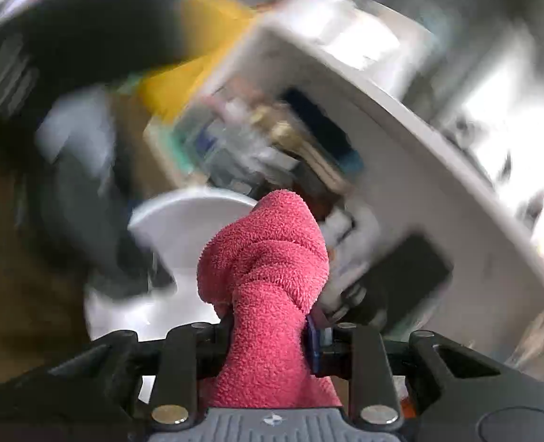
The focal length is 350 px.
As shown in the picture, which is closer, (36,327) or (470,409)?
(470,409)

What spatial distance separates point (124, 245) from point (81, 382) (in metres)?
0.117

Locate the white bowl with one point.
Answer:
(188,223)

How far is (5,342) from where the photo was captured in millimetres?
175

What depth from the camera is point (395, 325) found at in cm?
39.5

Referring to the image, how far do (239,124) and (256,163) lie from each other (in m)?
0.075

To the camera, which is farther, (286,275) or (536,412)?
(286,275)

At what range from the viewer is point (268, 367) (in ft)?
0.284

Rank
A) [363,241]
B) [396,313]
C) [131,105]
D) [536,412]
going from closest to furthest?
[536,412], [396,313], [363,241], [131,105]

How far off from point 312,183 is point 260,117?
0.422ft

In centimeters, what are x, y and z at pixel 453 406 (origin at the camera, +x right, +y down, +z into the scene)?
(3.4, 3.4, 5.5)

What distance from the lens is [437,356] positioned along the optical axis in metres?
0.076

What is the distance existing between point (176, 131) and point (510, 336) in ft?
2.040

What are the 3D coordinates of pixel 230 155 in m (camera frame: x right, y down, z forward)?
(-0.060, -0.096, 0.522)

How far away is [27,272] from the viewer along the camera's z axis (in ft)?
0.745

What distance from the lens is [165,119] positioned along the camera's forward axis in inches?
24.11

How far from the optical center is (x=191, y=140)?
0.564 metres

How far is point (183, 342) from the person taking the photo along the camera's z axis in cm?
8.8
